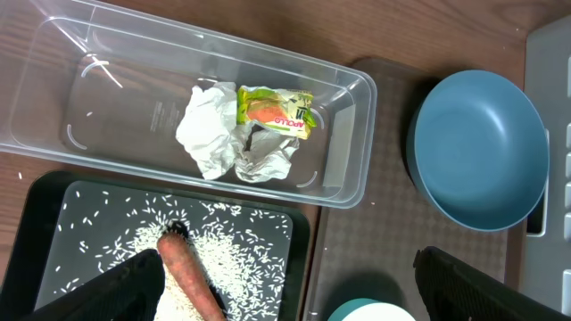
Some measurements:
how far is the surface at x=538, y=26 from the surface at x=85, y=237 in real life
about 0.703 m

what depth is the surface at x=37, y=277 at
about 0.286 m

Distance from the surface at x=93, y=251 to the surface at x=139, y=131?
about 0.136 m

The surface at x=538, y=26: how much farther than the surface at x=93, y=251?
about 0.162 m

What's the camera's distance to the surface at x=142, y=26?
about 0.254 m

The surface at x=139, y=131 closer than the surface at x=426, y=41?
yep

